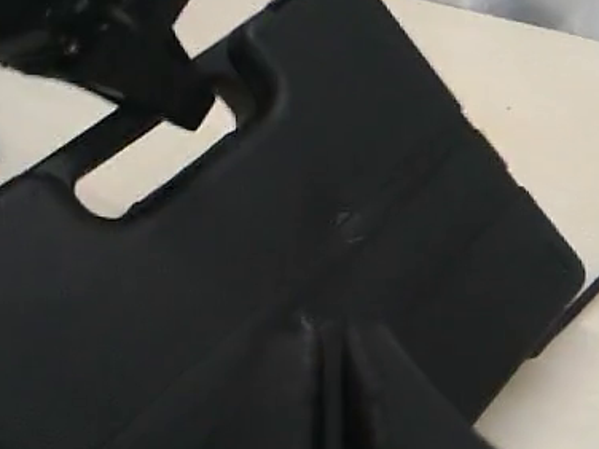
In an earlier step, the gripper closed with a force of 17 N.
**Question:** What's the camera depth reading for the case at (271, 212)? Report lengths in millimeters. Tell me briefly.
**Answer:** Around 328 mm.

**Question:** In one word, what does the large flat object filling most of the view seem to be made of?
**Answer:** Plastic

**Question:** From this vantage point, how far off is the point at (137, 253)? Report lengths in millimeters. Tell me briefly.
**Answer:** It's 302 mm away.

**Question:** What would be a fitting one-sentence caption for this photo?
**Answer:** A black, flat object with a handle-like slot lies on a pale surface.

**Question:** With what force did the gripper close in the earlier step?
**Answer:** 17 N

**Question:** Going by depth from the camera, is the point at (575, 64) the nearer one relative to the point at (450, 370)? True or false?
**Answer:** false

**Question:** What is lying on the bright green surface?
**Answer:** The surface isn't green; it's cream-coloured.

